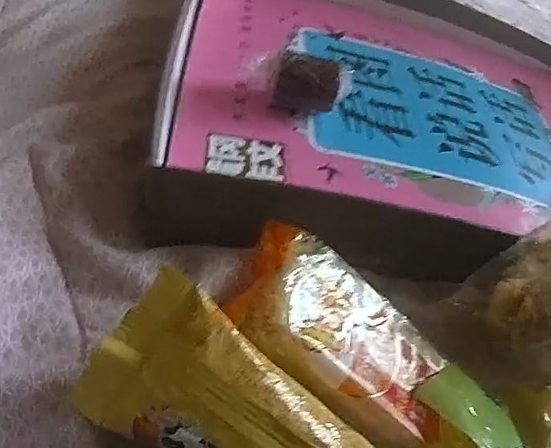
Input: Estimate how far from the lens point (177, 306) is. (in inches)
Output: About 4.3 in.
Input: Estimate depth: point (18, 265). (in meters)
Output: About 0.125 m.
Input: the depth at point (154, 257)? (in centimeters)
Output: About 14.7 cm.
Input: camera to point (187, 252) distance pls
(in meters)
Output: About 0.153 m.
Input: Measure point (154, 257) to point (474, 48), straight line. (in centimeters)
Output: About 30.0 cm.
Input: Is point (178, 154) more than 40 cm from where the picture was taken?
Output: No.
